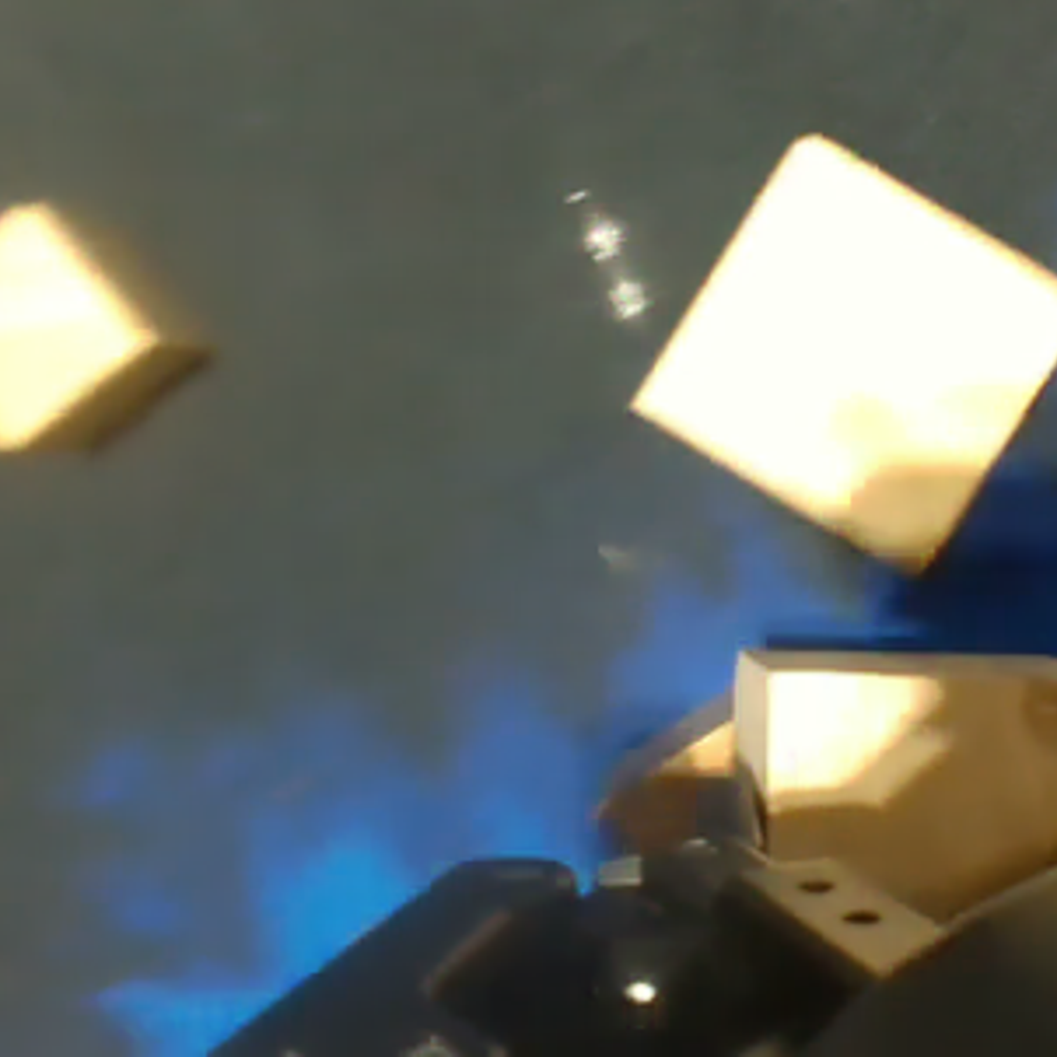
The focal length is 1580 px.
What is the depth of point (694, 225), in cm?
28.5
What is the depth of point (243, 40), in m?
0.28
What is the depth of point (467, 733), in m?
0.29
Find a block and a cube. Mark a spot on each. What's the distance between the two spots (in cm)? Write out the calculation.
Block: pixel (876, 334), depth ≈ 23.7 cm
Cube: pixel (50, 358), depth ≈ 25.9 cm
Offset in the image plane ≈ 13.2 cm
Depth offset = 25.9 - 23.7 = 2.2 cm
Straight-line distance = √(offset in the image plane² + depth offset²) = √(13.2² + 2.2²) = 13.4 cm
